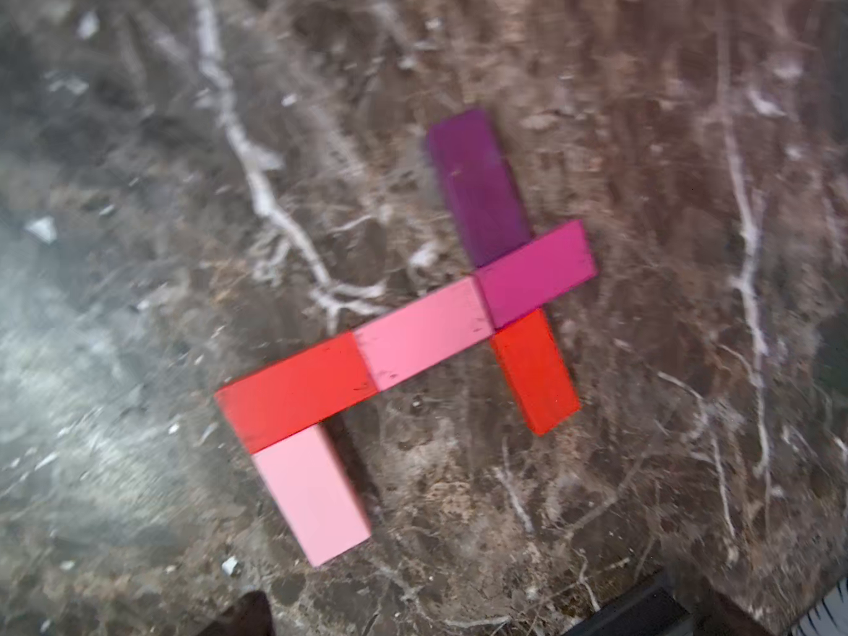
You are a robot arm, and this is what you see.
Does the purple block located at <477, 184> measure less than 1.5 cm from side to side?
no

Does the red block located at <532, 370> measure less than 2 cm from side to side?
no

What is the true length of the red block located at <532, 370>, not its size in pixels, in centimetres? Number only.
5.8

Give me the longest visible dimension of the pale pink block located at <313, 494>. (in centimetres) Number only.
5.9

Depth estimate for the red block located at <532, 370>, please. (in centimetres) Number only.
21.8

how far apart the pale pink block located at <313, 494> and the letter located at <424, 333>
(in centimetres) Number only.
8.7

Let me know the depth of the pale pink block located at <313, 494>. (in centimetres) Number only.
19.4

